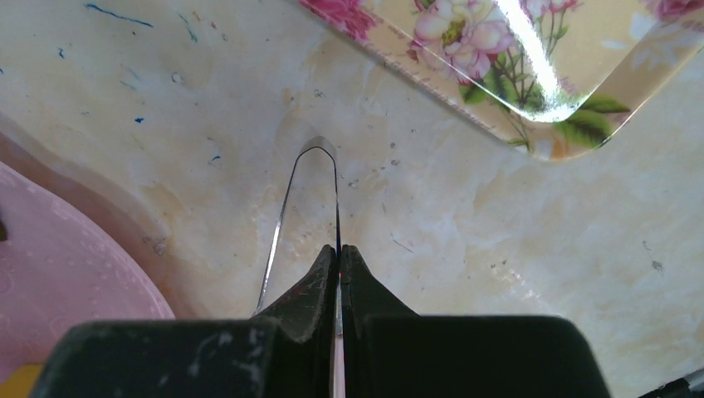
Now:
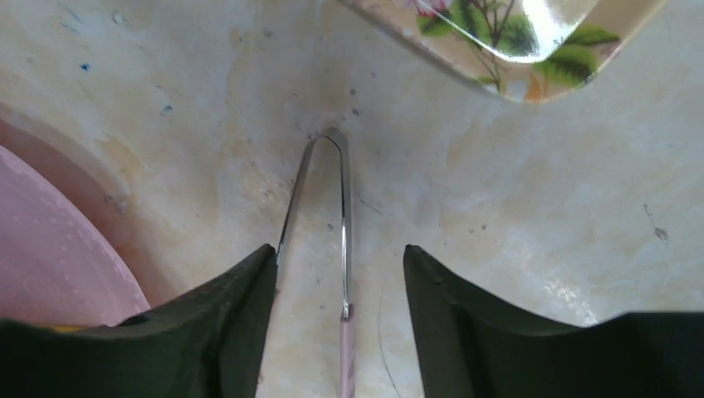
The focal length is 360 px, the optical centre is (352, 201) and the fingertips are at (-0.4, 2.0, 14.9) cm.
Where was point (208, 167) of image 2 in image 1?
[250, 211]
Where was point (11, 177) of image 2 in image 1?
[56, 223]
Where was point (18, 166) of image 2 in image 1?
[66, 211]
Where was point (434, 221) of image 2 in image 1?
[460, 258]
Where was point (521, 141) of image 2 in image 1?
[540, 188]
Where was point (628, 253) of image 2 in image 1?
[629, 283]
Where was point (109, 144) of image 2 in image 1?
[154, 190]
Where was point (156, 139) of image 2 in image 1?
[201, 186]
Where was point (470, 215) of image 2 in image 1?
[492, 252]
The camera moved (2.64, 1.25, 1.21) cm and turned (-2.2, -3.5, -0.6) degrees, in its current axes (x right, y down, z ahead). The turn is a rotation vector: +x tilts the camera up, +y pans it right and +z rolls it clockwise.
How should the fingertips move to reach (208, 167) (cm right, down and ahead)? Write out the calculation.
Match in image 1: (250, 211)
Lens distortion: small
Corrected for the turn = (250, 211) rotated by (2.2, 3.5, 0.6) degrees = (273, 196)
Disparity in x = 273 − 208 = 65 px
Pixels from centre = 273 − 352 = -79 px
Depth = (focal length × move right − pixels from centre × move ahead) / disparity = (360 × 2.64 − (-79) × 1.21) / 65 = (950.4 − (-95.59)) / 65 = 1045.99 / 65 = 16.1 cm
Right of the camera = (x − centre x) × depth / focal length = (208 − 352) × 16.1 / 360 = -6.4 cm
Down from the camera = (y − centre y) × depth / focal length = (167 − 201) × 16.1 / 360 = -1.5 cm
From the fingertips = (right, down, depth) − fingertips = (-6.4, -1.5, 16.1) − (-0.4, 2.0, 14.9) = (-6.0, -3.5, 1.2) cm
If I closed now, would that point be between the fingertips? no
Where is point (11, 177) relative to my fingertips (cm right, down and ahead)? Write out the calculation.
Match in image 1: (56, 223)
Lens distortion: small
Corrected for the turn = (56, 223) rotated by (2.2, 3.5, 0.6) degrees = (91, 206)
Disparity in x = 91 − 11 = 80 px
Pixels from centre = 91 − 352 = -261 px
Depth = (focal length × move right − pixels from centre × move ahead) / disparity = (360 × 2.64 − (-261) × 1.21) / 80 = (950.4 − (-315.81)) / 80 = 1266.21 / 80 = 15.8 cm
Right of the camera ≈ -15.2 cm
Down from the camera ≈ -1.1 cm
From the fingertips = (right, down, depth) − fingertips = (-15.2, -1.1, 15.8) − (-0.4, 2.0, 14.9) = (-14.8, -3.1, 0.9) cm
If I closed now, would that point be between the fingertips? no
